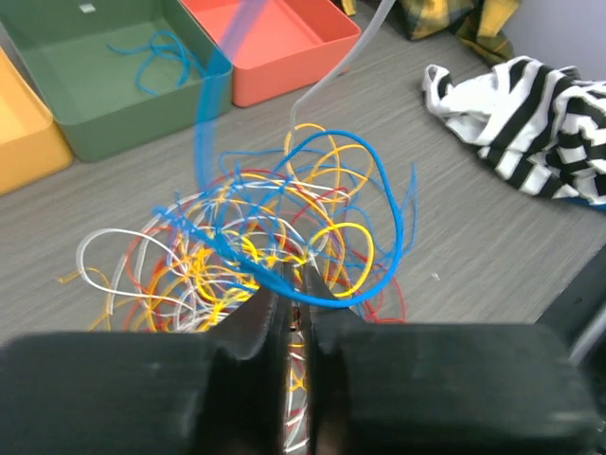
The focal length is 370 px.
How much farther than the spot at pixel (x=329, y=266) is the spot at pixel (x=46, y=48) from the camera (cm)? Answer: 7.9 cm.
How much farther than the spot at pixel (x=173, y=307) is the spot at pixel (x=270, y=229) from the camera (cm)? Answer: 5.2 cm.
How much farther than the spot at pixel (x=149, y=320) is the spot at pixel (x=44, y=175) from the camera (cm)? Answer: 4.8 cm.
What's the z-distance of the spot at pixel (x=402, y=199) from the camera (cm)? Answer: 42.5 cm.
What's the as-the-crow-flies distance from the spot at pixel (x=44, y=175) to the spot at pixel (x=149, y=320) (cm)? Answer: 18.6 cm.
The spot at pixel (x=270, y=229) to the spot at pixel (x=46, y=48), how far (cm)? Answer: 35.7 cm.
need distance the spot at pixel (x=402, y=199) to the spot at pixel (x=173, y=307)
I need it in cm. Answer: 26.9 cm.
